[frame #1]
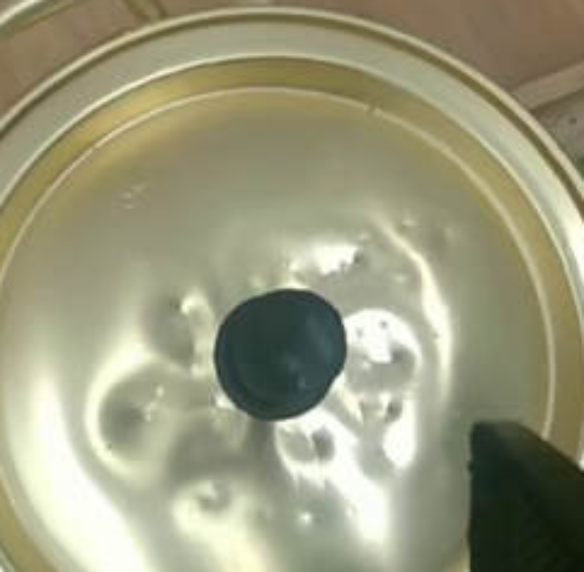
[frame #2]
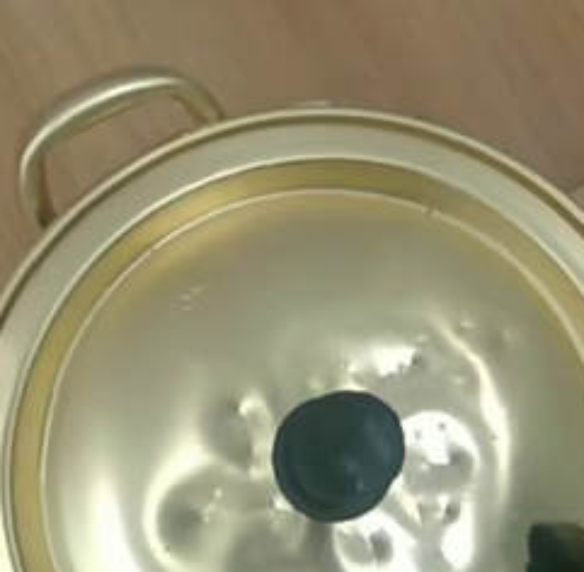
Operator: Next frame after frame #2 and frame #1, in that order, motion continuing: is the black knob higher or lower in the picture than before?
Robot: Higher
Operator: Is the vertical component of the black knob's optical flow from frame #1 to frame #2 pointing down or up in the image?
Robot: Down
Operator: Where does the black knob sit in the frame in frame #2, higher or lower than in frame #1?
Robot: Lower
